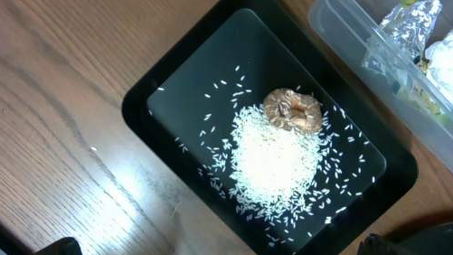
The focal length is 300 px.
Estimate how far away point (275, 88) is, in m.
0.322
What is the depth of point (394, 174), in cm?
33.1
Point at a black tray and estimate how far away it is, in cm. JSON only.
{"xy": [248, 39], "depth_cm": 31.6}
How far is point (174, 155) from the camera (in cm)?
32.5
